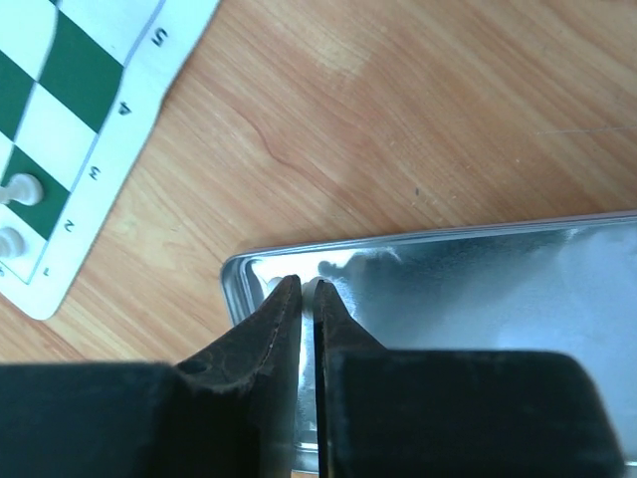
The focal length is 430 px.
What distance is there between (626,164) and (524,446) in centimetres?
14.6

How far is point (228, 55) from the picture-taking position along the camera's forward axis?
165mm

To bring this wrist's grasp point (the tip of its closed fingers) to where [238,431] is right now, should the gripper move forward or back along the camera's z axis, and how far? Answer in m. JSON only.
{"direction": "back", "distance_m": 0.098}

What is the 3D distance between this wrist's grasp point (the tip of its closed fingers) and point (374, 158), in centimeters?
5.6

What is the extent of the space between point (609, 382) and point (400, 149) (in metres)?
0.123

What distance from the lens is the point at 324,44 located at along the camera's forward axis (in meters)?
0.154

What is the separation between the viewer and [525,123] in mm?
144

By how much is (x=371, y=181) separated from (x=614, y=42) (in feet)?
0.292

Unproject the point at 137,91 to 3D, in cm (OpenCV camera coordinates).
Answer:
(-7.6, -6.2, 18.0)

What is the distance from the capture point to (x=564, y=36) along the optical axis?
0.132 meters

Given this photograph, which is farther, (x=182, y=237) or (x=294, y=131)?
(x=182, y=237)

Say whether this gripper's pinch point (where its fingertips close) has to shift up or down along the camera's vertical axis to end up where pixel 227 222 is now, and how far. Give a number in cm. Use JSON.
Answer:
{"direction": "up", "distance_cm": 2.5}

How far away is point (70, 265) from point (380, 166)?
176 mm

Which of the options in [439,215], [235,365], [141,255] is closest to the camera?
[235,365]

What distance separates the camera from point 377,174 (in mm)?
165

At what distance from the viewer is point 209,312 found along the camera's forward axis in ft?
0.705

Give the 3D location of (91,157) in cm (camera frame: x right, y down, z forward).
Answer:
(-10.7, -3.8, 20.1)

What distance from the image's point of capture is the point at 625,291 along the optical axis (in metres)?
0.151

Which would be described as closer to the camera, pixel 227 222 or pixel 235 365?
pixel 235 365

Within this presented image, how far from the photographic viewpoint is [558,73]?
136mm

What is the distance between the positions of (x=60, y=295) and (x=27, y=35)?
0.133m

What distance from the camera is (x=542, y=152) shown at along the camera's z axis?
145mm

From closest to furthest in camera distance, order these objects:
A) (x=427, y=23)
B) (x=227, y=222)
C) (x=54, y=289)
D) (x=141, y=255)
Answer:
1. (x=427, y=23)
2. (x=227, y=222)
3. (x=141, y=255)
4. (x=54, y=289)

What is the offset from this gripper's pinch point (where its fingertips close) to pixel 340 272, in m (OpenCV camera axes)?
(0.013, -0.003, 0.033)

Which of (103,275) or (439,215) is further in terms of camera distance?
(103,275)

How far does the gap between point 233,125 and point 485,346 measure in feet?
0.452

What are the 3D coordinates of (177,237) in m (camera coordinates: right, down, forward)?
(-0.067, -0.001, 0.204)
